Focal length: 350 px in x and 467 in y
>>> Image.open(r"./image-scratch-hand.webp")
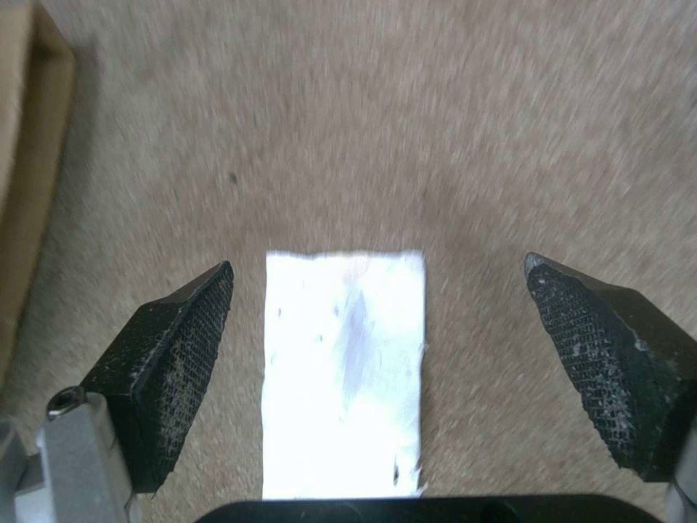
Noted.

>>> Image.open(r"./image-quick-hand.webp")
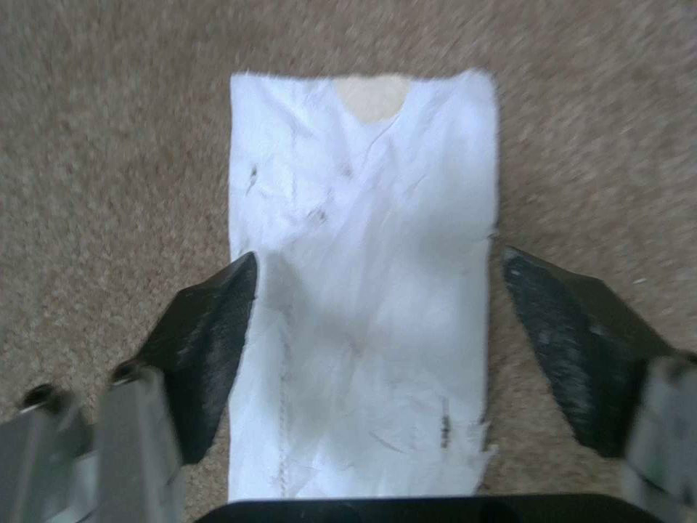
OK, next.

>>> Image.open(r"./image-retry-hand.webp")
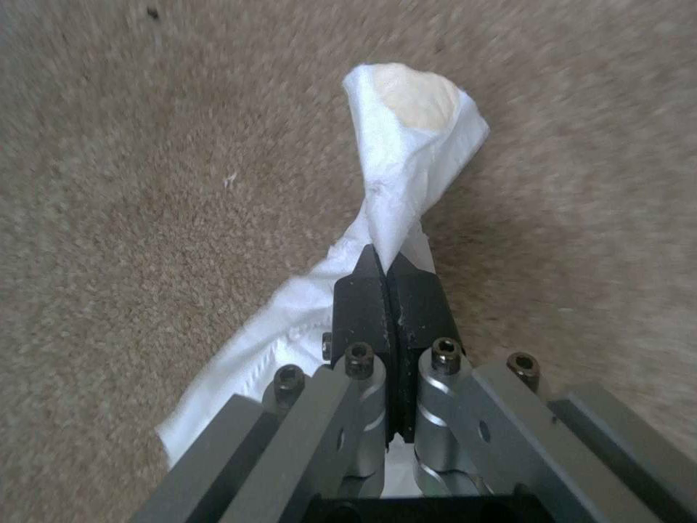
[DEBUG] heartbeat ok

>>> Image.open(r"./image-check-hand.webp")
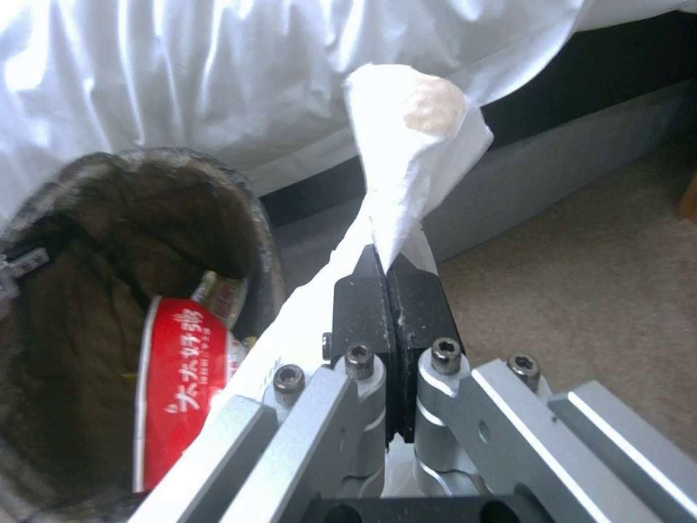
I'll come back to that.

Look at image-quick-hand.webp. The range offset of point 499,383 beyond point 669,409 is 3 inches.
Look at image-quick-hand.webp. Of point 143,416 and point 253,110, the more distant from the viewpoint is point 253,110.
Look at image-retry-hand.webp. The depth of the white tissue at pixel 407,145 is 5 inches.
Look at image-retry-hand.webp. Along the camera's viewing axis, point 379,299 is 4 inches out.
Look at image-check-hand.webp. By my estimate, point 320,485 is 3 inches from the camera.
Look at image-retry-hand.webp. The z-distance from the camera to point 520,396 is 3 inches.
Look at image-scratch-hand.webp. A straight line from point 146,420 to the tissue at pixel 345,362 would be 6 inches long.
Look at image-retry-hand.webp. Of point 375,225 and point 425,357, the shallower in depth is point 425,357.
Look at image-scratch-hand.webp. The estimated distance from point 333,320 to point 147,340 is 6 inches.
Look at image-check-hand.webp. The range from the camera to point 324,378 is 3 inches.
